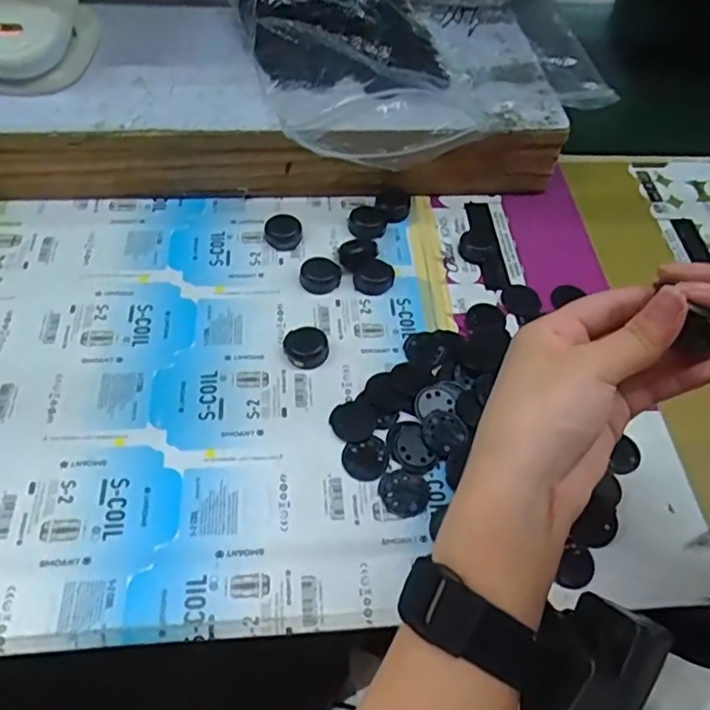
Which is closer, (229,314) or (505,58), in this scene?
(229,314)

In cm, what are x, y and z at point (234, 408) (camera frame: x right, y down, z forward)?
(-7.9, 3.5, 39.4)

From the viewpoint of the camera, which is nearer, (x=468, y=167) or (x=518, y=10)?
(x=468, y=167)

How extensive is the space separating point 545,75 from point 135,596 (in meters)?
0.52

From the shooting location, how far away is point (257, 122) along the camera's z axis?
1.517 ft

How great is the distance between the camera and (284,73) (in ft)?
1.57

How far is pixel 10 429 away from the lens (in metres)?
0.38

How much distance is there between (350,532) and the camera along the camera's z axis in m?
0.35

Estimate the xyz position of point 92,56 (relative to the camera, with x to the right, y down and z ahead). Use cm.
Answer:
(-21.9, -24.9, 49.9)

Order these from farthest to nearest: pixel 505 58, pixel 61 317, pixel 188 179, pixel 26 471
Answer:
1. pixel 505 58
2. pixel 188 179
3. pixel 61 317
4. pixel 26 471

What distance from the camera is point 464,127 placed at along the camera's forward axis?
451 mm

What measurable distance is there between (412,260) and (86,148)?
26.6 centimetres

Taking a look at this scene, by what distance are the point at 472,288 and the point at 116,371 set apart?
0.27m

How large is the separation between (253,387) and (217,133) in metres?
0.20

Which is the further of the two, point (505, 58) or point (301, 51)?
point (505, 58)

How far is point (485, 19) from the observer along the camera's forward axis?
1.875ft

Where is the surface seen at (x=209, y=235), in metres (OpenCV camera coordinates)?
(-0.117, -0.096, 0.482)

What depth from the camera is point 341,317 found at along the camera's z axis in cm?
44.2

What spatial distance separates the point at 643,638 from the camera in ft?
0.70

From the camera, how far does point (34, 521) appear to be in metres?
0.34

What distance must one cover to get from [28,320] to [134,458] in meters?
0.14

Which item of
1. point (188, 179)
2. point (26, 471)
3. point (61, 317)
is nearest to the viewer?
point (26, 471)

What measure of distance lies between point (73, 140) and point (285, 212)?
16.7cm
